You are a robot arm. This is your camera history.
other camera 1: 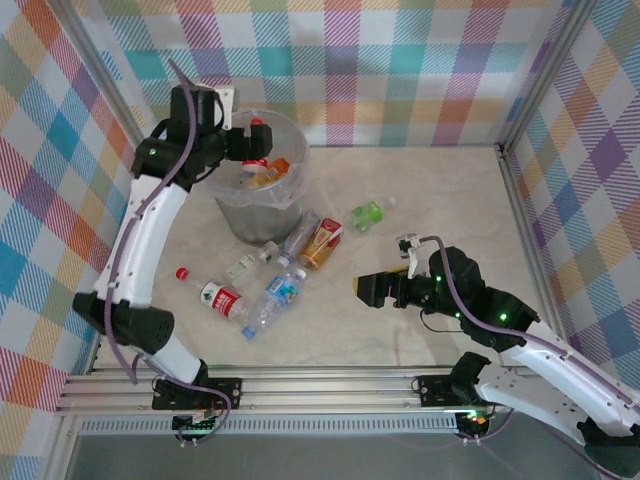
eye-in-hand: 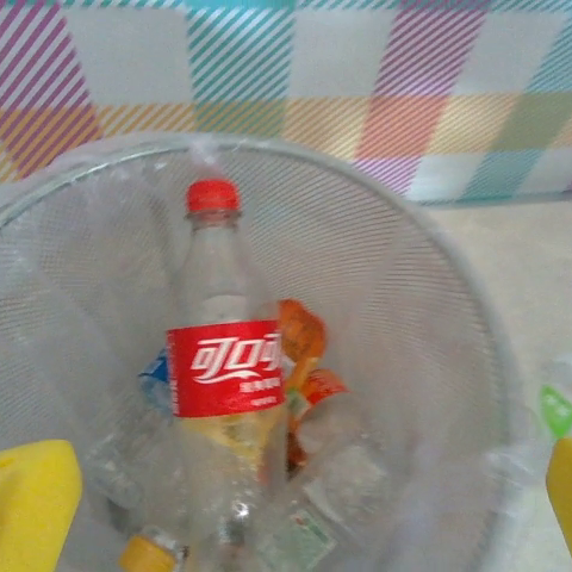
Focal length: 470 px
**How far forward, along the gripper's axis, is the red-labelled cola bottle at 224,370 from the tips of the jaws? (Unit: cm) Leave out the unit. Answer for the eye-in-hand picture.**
12.2

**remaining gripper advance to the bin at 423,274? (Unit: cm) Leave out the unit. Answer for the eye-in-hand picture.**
16.5

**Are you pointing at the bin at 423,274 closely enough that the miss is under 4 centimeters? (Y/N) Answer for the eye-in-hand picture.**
N

